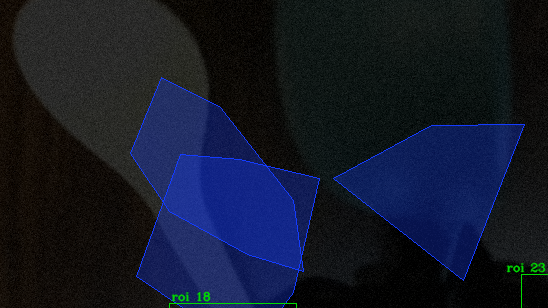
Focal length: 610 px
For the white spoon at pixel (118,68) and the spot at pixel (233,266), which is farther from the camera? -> The spot at pixel (233,266).
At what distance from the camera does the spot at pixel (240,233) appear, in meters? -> 0.176 m.
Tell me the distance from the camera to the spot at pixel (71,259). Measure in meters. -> 0.180 m.
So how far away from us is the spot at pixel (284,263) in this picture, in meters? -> 0.185 m.
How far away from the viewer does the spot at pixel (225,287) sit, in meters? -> 0.179 m.
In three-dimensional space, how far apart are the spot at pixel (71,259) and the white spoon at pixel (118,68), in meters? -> 0.072 m.
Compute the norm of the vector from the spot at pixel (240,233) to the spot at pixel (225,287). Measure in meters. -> 0.017 m.
